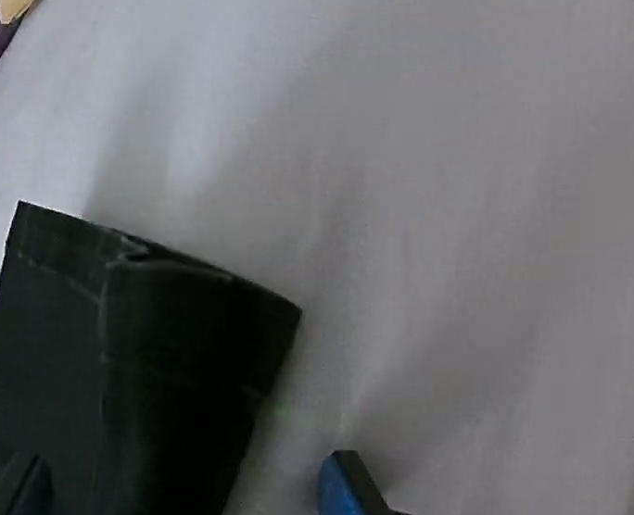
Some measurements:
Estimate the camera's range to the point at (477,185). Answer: 13.0 cm
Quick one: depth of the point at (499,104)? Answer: 13.2 cm
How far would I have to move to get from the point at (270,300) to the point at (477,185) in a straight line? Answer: 6.1 cm
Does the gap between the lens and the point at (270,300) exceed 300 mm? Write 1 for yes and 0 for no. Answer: 0
